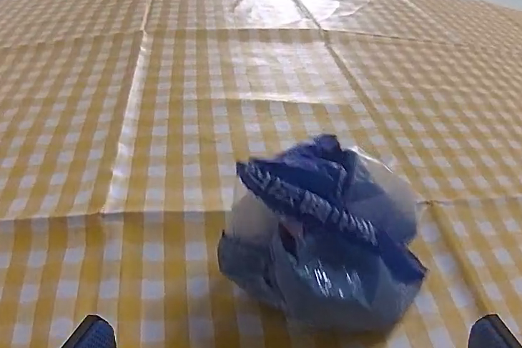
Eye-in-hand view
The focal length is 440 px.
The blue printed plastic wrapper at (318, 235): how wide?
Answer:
7.6 cm
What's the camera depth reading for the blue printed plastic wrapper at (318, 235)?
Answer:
15.7 cm
